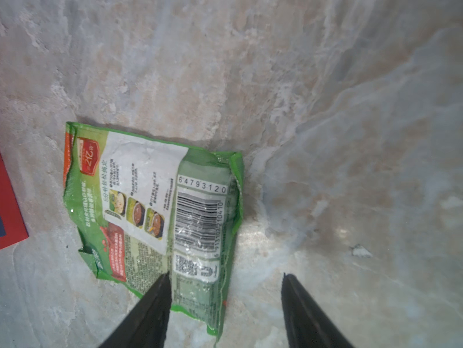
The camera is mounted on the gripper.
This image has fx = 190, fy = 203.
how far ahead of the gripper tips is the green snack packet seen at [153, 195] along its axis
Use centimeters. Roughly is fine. 4 cm.
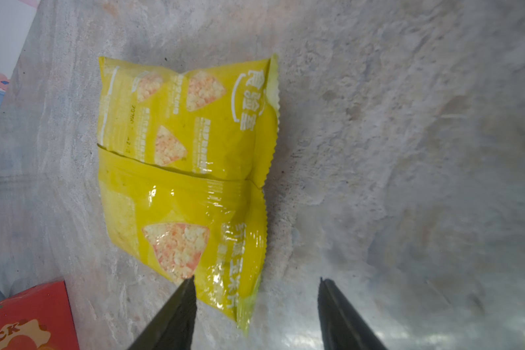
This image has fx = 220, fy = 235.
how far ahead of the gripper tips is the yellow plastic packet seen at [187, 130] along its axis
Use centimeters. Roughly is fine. 4 cm.
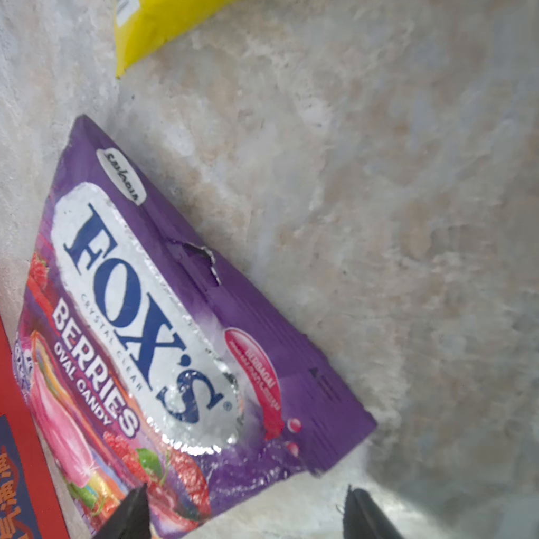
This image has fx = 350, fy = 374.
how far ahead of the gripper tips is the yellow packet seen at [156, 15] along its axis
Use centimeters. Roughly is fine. 6 cm.
